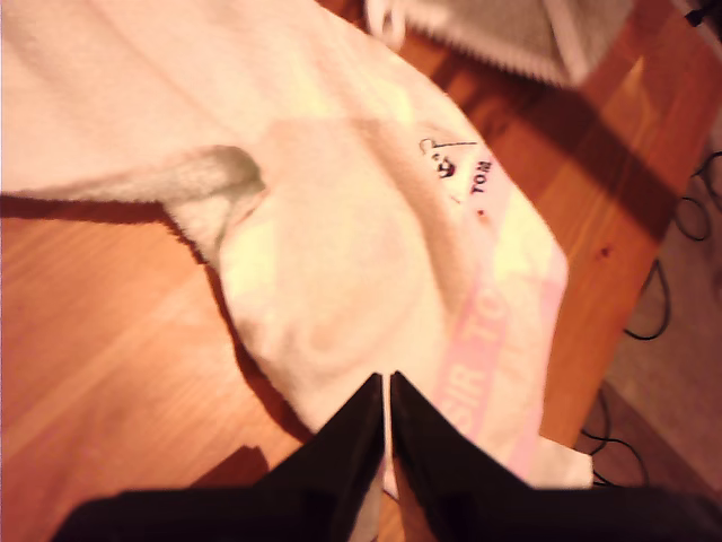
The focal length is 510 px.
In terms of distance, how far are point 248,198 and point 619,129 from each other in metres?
0.275

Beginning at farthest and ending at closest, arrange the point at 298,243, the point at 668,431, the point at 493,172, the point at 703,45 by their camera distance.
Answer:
1. the point at 668,431
2. the point at 703,45
3. the point at 493,172
4. the point at 298,243

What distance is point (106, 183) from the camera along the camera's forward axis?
0.182 metres

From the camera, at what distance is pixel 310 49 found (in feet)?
0.817

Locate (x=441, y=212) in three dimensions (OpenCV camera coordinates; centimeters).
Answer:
(3.4, -3.4, 25.6)

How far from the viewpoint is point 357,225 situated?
231mm

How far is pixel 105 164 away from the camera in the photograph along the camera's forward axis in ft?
0.611

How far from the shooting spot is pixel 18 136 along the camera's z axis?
0.577 ft

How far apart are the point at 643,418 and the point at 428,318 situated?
1.436 meters

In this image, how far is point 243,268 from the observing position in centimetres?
19.8

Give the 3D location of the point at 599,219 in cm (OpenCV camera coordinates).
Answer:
(13.9, -3.7, 31.4)

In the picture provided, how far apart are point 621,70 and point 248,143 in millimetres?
305

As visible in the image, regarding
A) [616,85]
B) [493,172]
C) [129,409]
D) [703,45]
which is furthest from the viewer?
[703,45]

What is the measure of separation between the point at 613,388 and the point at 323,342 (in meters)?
1.398

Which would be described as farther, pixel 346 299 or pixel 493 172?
pixel 493 172

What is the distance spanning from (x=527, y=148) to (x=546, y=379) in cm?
13.7

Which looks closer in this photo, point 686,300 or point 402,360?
point 402,360

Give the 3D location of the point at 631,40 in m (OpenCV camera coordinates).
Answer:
(0.203, -0.190, 0.404)

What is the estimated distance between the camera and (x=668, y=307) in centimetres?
162.4

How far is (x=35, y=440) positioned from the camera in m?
0.153

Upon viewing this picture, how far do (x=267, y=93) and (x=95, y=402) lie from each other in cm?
14.6

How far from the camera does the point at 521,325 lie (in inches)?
10.16
